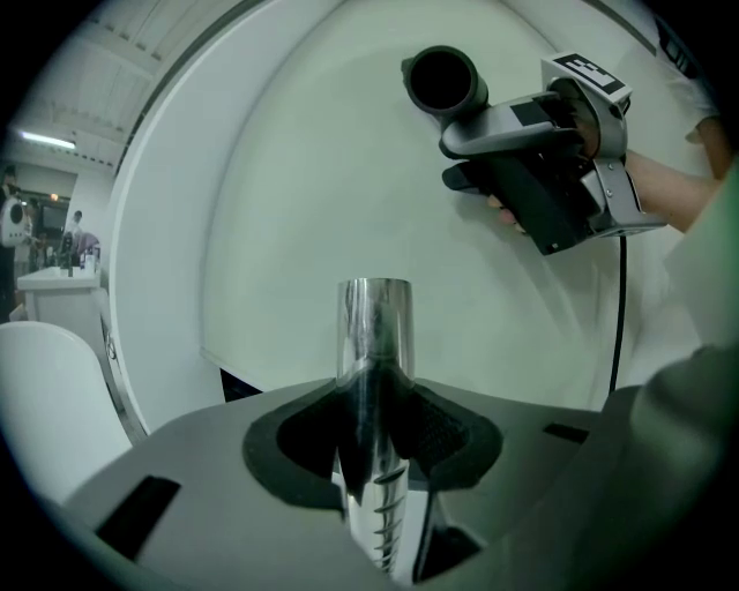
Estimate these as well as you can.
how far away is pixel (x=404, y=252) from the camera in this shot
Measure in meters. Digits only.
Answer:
0.215
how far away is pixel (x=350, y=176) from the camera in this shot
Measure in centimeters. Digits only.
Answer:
22.7
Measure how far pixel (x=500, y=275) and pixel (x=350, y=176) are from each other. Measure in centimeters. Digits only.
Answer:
24.8
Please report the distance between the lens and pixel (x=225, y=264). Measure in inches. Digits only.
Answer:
10.8
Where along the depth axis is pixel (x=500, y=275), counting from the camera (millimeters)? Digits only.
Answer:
193
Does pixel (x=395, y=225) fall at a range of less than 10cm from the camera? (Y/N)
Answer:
N
